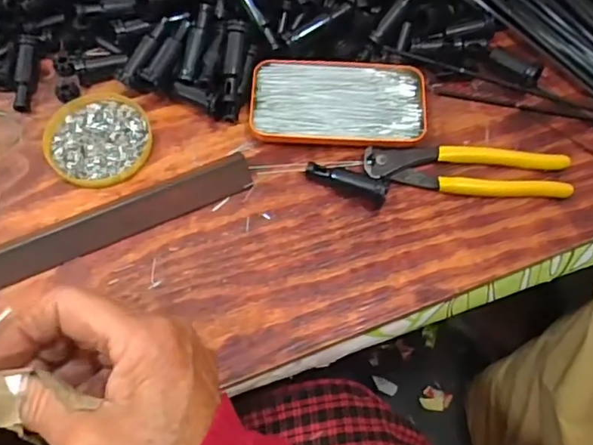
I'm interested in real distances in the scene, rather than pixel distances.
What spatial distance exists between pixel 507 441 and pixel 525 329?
227mm

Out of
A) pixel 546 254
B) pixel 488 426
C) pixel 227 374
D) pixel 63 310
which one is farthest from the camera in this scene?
pixel 488 426

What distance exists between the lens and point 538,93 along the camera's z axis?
50.0cm

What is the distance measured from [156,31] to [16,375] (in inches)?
13.16

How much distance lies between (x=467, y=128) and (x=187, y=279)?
268mm

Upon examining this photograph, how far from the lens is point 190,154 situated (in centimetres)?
47.1

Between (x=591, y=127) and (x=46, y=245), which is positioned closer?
(x=46, y=245)

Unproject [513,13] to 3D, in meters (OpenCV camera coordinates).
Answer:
(0.200, -0.193, 0.518)

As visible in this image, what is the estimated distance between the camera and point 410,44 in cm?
49.6

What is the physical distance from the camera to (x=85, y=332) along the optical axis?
24.1 cm

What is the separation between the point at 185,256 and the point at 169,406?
8.19 inches

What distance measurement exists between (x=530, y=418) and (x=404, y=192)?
56.9 cm

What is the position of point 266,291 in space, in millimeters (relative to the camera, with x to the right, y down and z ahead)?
(-22, 51, 420)

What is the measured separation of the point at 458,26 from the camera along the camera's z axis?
1.678 ft

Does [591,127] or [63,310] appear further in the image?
[591,127]

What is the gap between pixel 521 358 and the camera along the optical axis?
0.893 metres

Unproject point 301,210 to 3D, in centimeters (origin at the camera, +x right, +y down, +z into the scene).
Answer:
(0.4, -1.0, 44.9)

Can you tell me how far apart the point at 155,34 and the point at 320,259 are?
240mm

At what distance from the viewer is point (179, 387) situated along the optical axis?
236 millimetres

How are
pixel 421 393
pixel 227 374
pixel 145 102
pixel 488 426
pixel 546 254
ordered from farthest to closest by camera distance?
1. pixel 421 393
2. pixel 488 426
3. pixel 145 102
4. pixel 546 254
5. pixel 227 374

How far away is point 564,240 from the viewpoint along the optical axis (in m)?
0.442

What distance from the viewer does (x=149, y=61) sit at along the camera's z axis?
0.475 m
